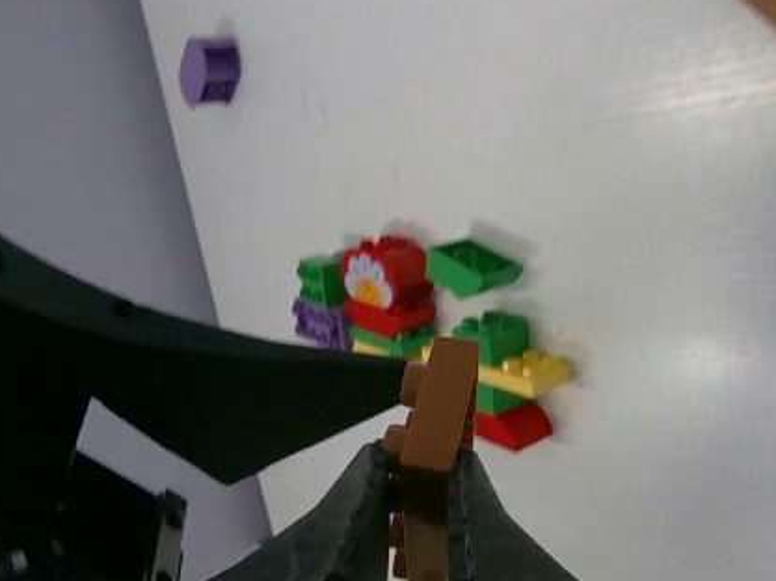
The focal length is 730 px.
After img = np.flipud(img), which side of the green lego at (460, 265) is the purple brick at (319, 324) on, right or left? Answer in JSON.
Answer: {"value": "left"}
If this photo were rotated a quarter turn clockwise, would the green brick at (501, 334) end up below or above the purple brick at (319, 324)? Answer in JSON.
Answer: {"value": "below"}
